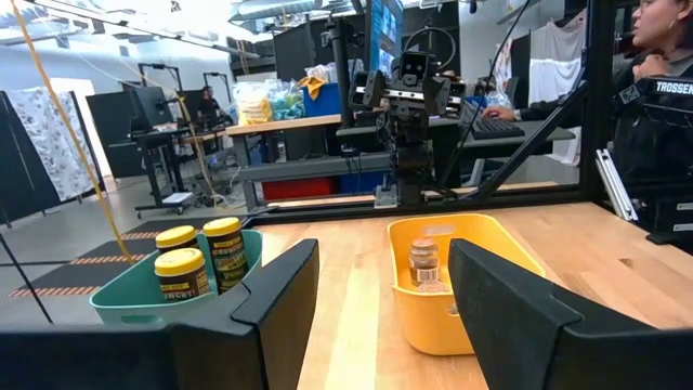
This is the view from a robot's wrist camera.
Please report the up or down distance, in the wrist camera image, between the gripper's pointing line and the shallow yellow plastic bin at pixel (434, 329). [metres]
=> Down: 0.171 m
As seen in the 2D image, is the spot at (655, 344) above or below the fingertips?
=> Below
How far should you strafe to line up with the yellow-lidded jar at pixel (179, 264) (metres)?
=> Left: 0.188 m
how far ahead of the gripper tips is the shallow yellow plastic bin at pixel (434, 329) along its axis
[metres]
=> 0.169 m
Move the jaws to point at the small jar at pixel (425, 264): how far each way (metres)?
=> Right: 0.087 m, down: 0.181 m
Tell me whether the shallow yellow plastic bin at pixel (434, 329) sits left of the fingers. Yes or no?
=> No
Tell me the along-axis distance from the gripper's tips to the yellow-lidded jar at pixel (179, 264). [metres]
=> 0.221 m
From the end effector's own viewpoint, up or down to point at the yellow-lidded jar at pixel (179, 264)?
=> Down
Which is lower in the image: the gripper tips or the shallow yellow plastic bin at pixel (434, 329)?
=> The shallow yellow plastic bin at pixel (434, 329)
